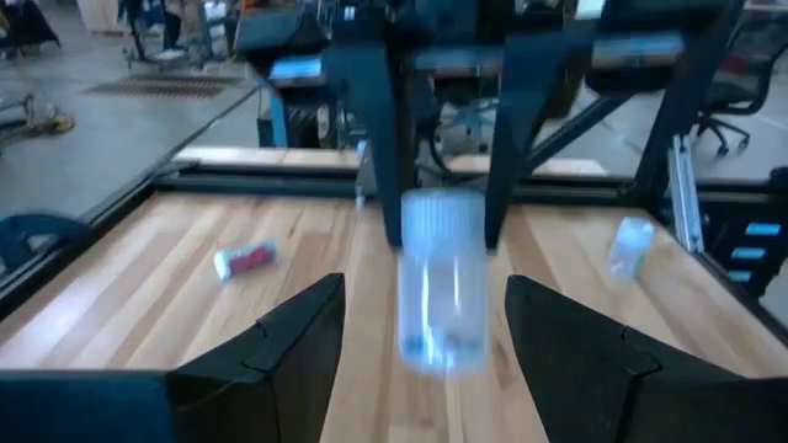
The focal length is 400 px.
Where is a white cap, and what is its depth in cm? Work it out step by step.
Pixel: (441, 211)
Opposite edges: (403, 221), (483, 221)
Apparent size = 483 - 403 = 80 px
Real size ≈ 2.9 cm
Depth = focal length · real size / apparent size = 400 · 2.9 / 80 = 14.5 cm
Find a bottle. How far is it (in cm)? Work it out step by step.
Pixel: (445, 321)
Opposite edges: (399, 281), (486, 281)
Apparent size = 486 - 399 = 87 px
Real size ≈ 3.2 cm
Depth = focal length · real size / apparent size = 400 · 3.2 / 87 = 14.7 cm
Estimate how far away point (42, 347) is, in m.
0.34
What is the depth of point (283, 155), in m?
0.70
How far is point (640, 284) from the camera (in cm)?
43.1
